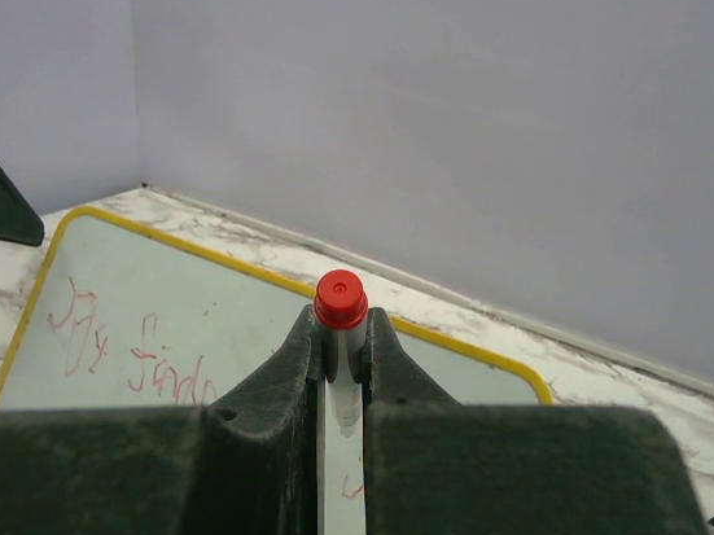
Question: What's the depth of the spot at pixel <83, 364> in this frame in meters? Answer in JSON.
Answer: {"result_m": 0.293}

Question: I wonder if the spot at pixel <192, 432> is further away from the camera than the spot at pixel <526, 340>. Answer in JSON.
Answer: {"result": false}

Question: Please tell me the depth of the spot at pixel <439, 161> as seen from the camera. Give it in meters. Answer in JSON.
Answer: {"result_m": 0.644}

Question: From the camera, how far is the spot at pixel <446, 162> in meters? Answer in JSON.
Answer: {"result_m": 0.641}

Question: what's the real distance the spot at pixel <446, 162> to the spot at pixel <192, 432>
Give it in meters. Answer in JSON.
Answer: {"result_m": 0.634}

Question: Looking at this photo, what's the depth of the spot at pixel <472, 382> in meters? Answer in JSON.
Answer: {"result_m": 0.228}

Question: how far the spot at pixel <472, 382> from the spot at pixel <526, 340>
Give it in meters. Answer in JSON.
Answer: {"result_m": 0.408}

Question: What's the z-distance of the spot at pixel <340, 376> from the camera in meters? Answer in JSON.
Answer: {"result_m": 0.124}

